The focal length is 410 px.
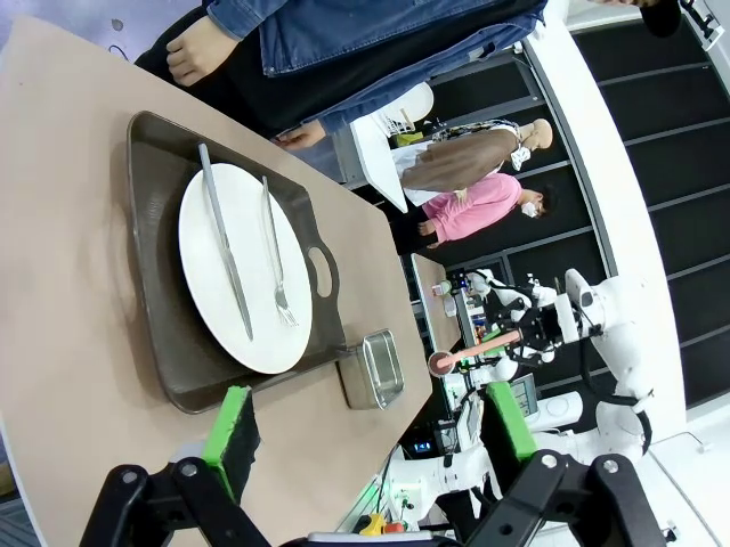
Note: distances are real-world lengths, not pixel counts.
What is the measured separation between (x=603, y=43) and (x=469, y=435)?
4.800 metres

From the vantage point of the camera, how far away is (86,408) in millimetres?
242

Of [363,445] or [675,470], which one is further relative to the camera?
[675,470]

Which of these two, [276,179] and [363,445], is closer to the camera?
[276,179]

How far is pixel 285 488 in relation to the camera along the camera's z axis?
0.433 meters

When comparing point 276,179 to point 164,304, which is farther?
point 276,179

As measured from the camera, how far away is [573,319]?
601 millimetres

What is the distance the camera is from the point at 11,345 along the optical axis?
19.9cm

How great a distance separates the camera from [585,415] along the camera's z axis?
4.340 meters

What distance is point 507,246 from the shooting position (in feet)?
16.370

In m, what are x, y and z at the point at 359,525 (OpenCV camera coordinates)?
(-0.009, 0.562, 0.833)

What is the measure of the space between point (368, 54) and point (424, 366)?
36.42 inches

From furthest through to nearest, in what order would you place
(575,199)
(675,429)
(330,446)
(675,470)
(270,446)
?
(575,199) → (675,429) → (675,470) → (330,446) → (270,446)

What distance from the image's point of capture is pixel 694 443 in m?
3.048

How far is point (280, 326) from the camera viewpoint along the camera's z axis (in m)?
0.508

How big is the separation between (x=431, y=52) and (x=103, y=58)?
0.484 meters

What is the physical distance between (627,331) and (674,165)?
4510mm

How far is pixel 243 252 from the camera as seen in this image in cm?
47.9

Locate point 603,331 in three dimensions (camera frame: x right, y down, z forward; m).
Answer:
(0.441, 0.095, 0.672)

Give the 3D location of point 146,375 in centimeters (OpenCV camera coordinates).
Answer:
(-18.2, 8.0, 30.9)

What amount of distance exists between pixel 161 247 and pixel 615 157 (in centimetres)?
490.8

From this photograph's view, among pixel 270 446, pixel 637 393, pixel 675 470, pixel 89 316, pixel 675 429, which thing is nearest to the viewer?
pixel 89 316

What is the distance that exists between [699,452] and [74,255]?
15.406ft
